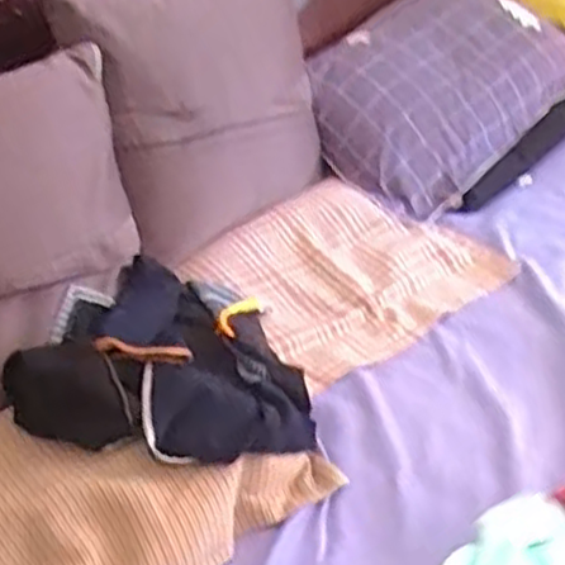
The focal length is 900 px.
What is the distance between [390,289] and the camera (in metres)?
1.33

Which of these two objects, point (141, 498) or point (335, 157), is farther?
point (335, 157)

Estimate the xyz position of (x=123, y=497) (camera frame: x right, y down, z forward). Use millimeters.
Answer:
(-165, 223, 919)

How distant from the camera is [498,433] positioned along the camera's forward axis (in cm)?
108.4

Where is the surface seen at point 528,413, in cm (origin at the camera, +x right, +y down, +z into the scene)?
(30.1, 16.1, 111.4)

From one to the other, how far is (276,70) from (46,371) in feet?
2.05

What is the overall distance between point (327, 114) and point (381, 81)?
0.385ft

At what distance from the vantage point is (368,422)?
43.75 inches

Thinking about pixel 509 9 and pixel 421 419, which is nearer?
pixel 421 419

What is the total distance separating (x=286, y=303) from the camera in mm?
1269

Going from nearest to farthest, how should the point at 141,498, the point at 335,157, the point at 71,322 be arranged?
the point at 141,498, the point at 71,322, the point at 335,157

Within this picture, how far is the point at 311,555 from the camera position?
3.069ft

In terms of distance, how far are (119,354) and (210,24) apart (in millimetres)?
559

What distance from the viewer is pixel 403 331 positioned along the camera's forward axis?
127.9cm

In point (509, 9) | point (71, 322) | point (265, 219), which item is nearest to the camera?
point (71, 322)

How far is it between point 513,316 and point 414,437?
28.7cm

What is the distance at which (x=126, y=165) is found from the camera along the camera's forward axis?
1.24m

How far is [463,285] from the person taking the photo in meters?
1.37

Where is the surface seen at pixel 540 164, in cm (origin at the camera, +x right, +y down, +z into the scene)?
(44.8, -20.4, 162.7)

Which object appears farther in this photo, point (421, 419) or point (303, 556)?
point (421, 419)

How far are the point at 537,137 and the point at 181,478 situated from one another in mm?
1031

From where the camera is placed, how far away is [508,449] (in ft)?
3.47
